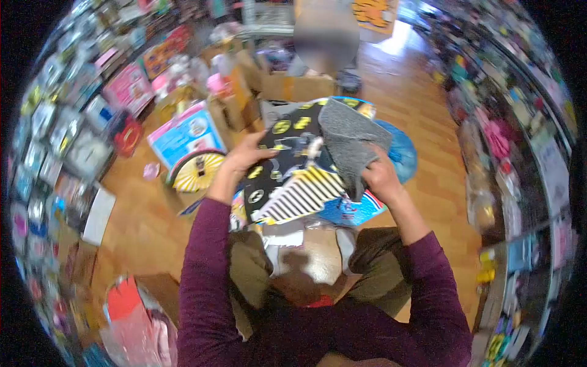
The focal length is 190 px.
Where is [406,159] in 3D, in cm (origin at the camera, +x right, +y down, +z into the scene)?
(57.3, -14.1, 84.8)

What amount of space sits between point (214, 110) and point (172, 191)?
463 mm

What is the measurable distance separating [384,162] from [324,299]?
579 mm

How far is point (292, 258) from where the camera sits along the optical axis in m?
0.79

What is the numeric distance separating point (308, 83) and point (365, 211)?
686 millimetres

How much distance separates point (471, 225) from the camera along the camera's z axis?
756 mm

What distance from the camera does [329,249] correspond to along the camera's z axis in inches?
31.59

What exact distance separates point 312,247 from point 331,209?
0.20 metres

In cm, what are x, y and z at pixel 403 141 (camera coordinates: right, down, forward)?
(60.0, -24.9, 90.5)

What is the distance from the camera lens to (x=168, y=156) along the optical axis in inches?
28.98

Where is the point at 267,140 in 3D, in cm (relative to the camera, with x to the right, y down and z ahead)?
(-6.1, -9.8, 38.7)

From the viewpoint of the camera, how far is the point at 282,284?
0.72m

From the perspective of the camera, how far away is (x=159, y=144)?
0.67 meters

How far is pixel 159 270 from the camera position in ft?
2.59

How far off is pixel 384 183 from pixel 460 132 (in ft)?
4.30

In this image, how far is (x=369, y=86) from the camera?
1268 millimetres

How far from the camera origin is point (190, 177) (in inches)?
33.29
